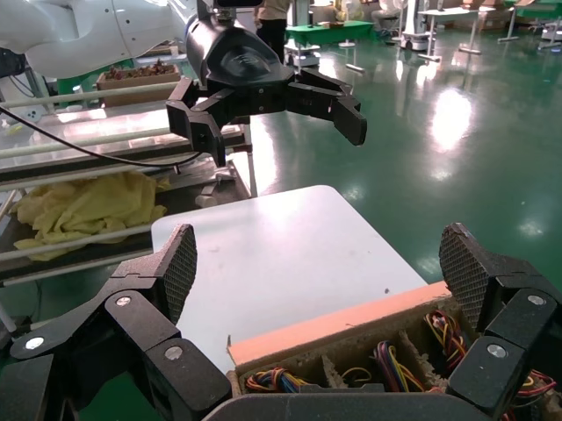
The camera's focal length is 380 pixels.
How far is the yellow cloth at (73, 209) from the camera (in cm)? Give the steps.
Real size ≈ 57.2 cm
Edges: (18, 220), (155, 194)
Size in pixels = √((155 - 18)² + (220 - 194)²) = 139 px
Distance = focal length · real size / size in pixels = 380 · 57.2 / 139 = 156.4 cm
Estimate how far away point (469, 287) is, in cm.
12.3
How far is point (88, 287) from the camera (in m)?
1.981
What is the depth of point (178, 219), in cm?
114.6
